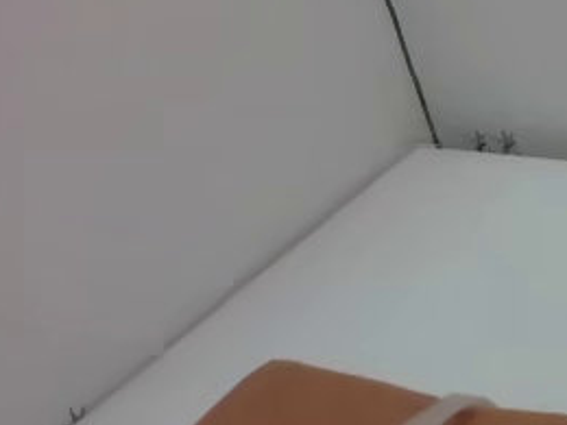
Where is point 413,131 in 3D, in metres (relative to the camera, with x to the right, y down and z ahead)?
(0.093, -0.059, 0.955)

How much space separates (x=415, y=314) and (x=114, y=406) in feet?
0.62

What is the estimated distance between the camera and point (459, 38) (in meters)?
0.88

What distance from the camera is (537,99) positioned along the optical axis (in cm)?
86.2

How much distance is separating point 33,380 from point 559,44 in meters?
0.38

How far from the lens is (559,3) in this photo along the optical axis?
0.80 metres

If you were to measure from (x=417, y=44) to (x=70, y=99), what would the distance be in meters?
0.26

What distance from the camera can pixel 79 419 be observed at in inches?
31.75

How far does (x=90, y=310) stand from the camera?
0.81 metres

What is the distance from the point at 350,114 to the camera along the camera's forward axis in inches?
35.93

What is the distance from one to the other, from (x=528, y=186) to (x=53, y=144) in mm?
296

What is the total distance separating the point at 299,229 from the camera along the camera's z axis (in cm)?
90.3

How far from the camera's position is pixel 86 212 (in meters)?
0.80

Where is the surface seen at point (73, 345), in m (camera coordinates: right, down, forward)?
(-0.124, 0.080, 0.804)

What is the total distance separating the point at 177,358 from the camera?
0.82 meters

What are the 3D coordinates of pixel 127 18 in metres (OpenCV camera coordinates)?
(-0.088, -0.110, 0.792)

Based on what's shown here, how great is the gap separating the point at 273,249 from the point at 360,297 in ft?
0.34

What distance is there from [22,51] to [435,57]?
288 millimetres
